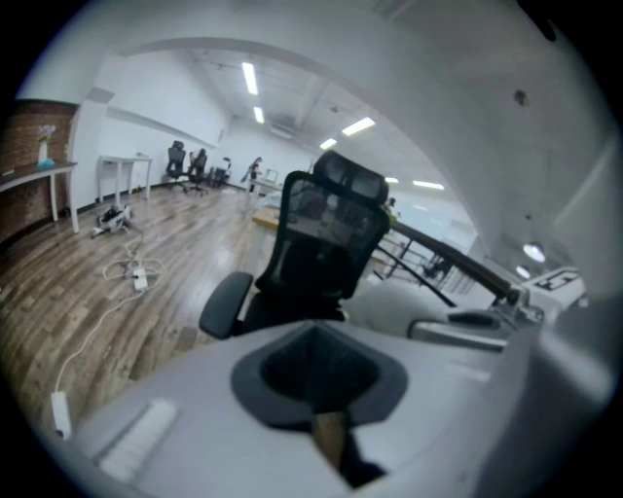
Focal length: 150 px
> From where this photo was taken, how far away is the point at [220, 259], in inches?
54.5 in
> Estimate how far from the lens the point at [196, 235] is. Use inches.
60.7 in
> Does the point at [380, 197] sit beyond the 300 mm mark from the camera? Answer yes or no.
Yes
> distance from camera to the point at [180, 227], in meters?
1.550 m
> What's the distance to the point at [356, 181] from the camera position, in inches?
23.7 in
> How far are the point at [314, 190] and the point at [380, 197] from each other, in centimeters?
29.6 cm
